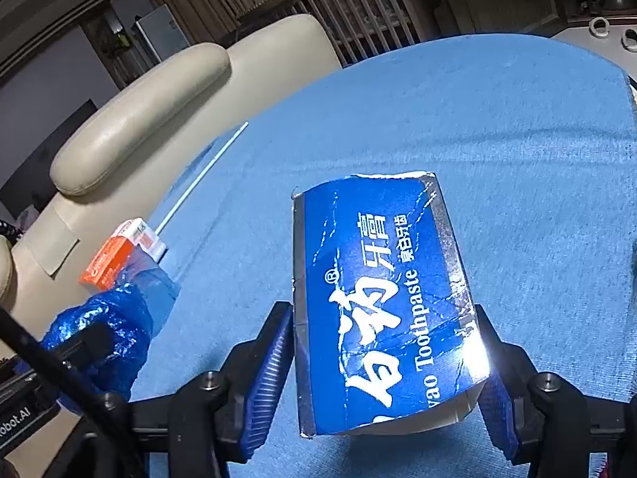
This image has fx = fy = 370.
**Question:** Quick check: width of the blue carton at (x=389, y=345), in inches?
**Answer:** 2.1 in

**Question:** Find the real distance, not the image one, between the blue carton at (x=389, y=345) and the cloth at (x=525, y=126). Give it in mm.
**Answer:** 330 mm

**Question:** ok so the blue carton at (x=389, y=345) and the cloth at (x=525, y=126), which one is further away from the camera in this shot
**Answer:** The cloth

